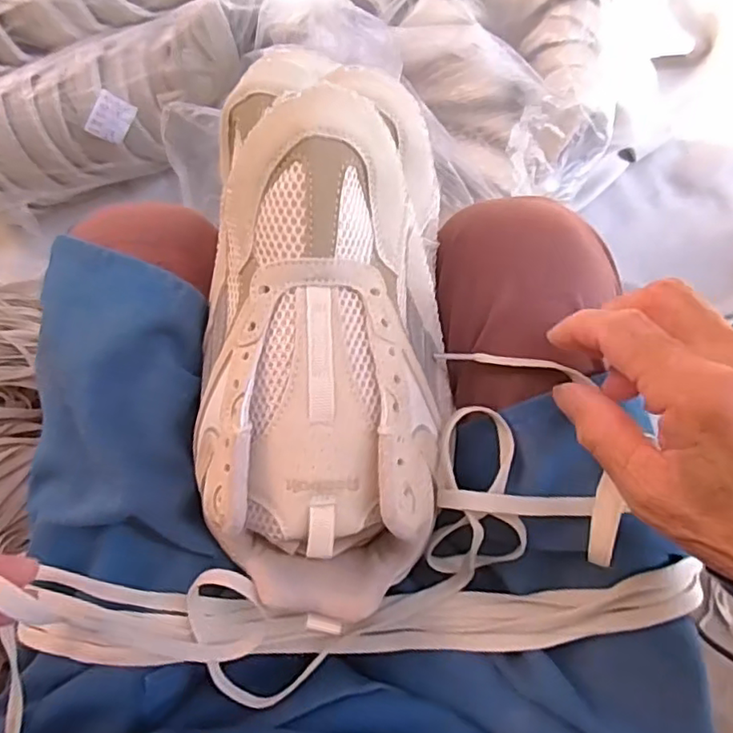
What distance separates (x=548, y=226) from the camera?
0.300m

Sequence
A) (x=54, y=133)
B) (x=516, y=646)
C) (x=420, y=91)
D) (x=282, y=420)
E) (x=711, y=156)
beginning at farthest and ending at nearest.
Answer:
1. (x=711, y=156)
2. (x=54, y=133)
3. (x=420, y=91)
4. (x=516, y=646)
5. (x=282, y=420)

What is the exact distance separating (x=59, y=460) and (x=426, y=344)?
18.8 centimetres

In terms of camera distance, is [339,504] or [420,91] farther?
[420,91]

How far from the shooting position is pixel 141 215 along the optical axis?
297mm

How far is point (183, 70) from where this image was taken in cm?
57.4

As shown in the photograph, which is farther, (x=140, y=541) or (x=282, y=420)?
(x=140, y=541)

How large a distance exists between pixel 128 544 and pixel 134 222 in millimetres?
163

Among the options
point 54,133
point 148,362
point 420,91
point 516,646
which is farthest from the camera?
point 54,133

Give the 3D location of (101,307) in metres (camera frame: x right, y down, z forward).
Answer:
(-0.125, -0.028, 0.266)

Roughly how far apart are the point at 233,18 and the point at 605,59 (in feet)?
1.679

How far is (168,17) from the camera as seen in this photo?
0.554 metres

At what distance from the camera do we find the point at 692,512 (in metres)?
0.218

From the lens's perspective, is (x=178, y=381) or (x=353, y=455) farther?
(x=178, y=381)

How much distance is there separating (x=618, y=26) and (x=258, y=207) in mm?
754

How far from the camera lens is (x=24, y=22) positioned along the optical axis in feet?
1.901

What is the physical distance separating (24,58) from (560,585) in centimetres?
70.2

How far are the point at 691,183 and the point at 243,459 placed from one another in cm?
74.6

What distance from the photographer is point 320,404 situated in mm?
238

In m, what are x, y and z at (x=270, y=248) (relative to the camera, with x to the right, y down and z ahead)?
(-0.042, -0.051, 0.247)

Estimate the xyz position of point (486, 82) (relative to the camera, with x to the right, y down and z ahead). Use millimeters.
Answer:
(100, -239, 486)

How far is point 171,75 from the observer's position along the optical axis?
1.884 ft

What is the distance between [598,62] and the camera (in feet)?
2.610
